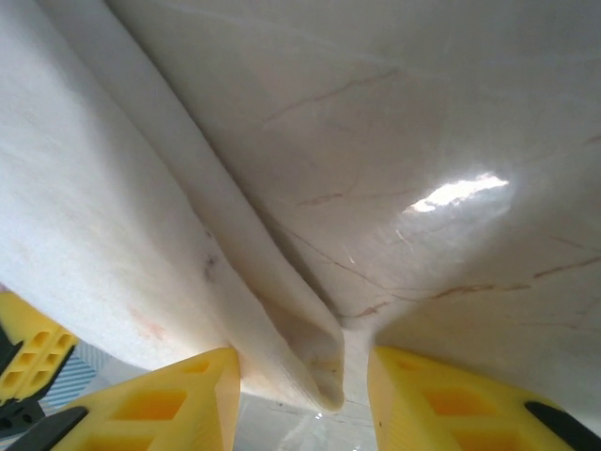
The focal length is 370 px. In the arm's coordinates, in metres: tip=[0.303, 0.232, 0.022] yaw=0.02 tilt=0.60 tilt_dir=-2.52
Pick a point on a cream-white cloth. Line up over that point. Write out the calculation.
Cream-white cloth: at (114, 182)
Going straight down, the gripper lands at: (302, 366)
Error right in the picture ≈ -0.037 m
Error up in the picture ≈ 0.049 m
Picture right, in the arm's axes = (cos(yaw), sin(yaw)) = (cos(0.02), sin(0.02)) = (1.000, 0.020)
Picture up, in the arm's axes = (-sin(yaw), cos(yaw)) = (-0.020, 1.000)
Move = error right × picture right + error up × picture up = -0.037 × (1.000, 0.020) + 0.049 × (-0.020, 1.000) = (-0.038, 0.048) m
Goal = tip + move = (0.303, 0.232) + (-0.038, 0.048) = (0.265, 0.280) m
Distance to move = √((-0.038)² + 0.048²) = 0.061 m
Lined up before moving (within 0.02 m)? 0.061 ≥ 0.02, so no
